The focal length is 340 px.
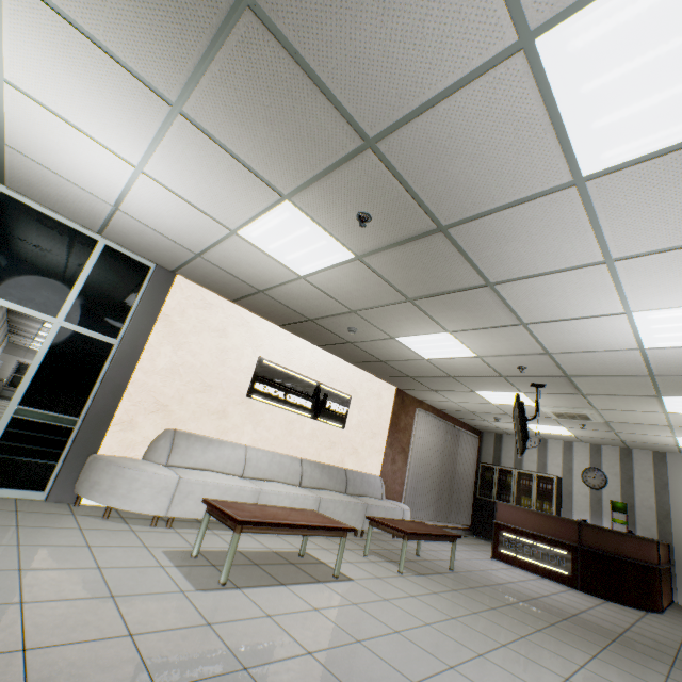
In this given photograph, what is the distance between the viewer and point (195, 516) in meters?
4.32

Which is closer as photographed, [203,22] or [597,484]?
[203,22]

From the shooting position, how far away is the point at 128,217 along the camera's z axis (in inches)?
158

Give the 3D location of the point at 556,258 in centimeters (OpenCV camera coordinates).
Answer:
(190, -73, 300)

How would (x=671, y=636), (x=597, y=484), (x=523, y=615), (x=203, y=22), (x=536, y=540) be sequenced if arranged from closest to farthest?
(x=203, y=22), (x=523, y=615), (x=671, y=636), (x=536, y=540), (x=597, y=484)

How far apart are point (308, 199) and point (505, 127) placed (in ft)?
5.28

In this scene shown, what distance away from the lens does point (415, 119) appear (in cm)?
213

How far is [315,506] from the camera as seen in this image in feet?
18.5

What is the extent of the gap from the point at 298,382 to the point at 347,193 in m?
4.40

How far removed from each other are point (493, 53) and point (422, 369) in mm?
5591

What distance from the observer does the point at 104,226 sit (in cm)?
438

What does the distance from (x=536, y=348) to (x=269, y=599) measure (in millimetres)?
4379

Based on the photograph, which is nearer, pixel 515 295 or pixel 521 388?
pixel 515 295

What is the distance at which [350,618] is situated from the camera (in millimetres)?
2926

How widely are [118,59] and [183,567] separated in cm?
402

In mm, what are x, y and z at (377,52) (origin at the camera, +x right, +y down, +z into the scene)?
(198, -1551, 1835)

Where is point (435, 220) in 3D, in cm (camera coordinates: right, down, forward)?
(81, -104, 292)

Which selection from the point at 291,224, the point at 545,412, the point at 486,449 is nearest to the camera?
the point at 291,224

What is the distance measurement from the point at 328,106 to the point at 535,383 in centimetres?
575

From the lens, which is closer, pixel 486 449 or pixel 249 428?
pixel 249 428

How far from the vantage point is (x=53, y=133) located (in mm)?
2988

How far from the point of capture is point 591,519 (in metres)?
9.12

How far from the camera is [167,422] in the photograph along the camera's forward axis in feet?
16.4
